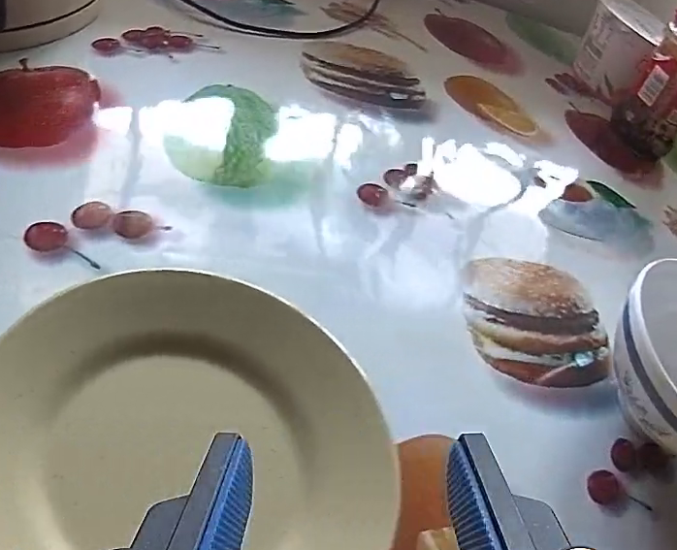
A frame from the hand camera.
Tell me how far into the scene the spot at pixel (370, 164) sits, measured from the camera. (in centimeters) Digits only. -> 34.7
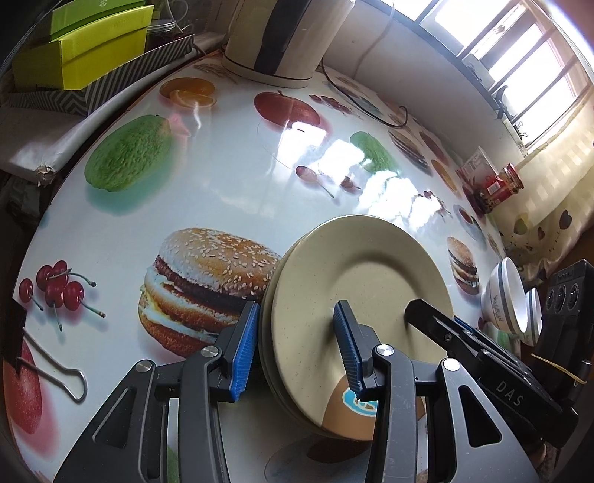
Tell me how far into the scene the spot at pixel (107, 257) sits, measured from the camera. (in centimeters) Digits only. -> 10.7
